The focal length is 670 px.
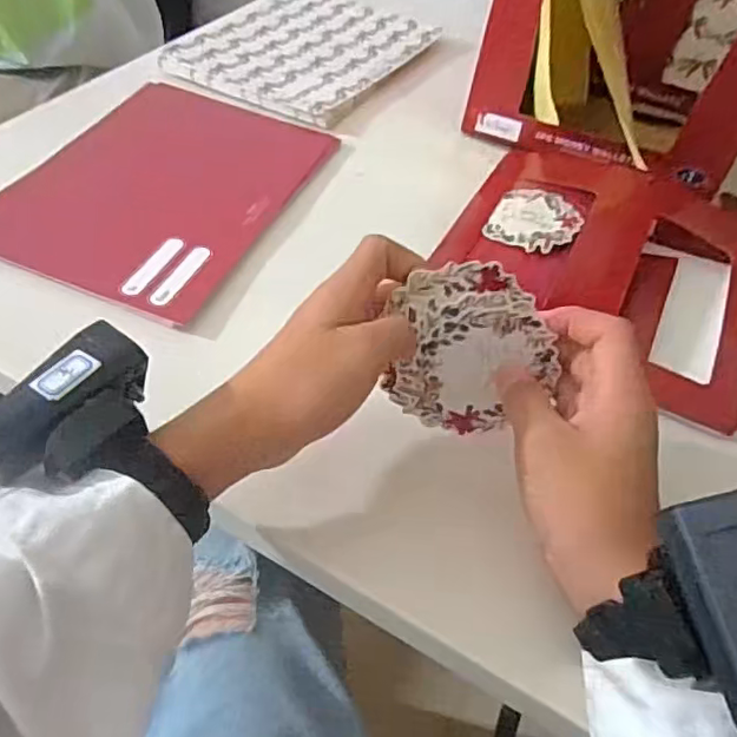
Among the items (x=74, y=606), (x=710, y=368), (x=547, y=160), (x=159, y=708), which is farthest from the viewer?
(x=547, y=160)

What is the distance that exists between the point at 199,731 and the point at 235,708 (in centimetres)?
2.2

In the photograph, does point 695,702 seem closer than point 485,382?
Yes

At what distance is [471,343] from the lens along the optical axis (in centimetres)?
32.6

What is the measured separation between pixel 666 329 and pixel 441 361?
198 mm

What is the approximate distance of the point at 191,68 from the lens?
59.4 centimetres

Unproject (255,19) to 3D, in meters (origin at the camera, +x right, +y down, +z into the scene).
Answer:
(-0.123, -0.351, 0.699)

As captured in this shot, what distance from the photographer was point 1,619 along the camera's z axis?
18.0cm

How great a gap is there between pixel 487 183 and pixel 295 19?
32.8cm

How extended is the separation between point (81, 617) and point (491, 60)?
0.526m

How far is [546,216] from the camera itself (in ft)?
1.626

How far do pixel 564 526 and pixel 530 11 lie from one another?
416 millimetres

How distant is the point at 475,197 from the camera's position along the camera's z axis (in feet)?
1.699

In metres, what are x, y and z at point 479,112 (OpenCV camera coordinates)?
(0.084, -0.209, 0.600)

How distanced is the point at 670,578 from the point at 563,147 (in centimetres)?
42.7

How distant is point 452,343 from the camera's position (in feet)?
1.063

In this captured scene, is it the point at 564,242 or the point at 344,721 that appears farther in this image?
the point at 564,242

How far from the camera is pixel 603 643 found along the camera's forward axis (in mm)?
258

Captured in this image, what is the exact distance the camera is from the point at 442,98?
645 mm

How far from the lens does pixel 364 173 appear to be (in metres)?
0.536

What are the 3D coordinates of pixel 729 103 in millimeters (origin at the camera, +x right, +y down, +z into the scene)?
(239, -178, 529)

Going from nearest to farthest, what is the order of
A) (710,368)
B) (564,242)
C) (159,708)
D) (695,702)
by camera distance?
(695,702) < (159,708) < (710,368) < (564,242)

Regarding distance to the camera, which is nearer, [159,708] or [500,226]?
[159,708]
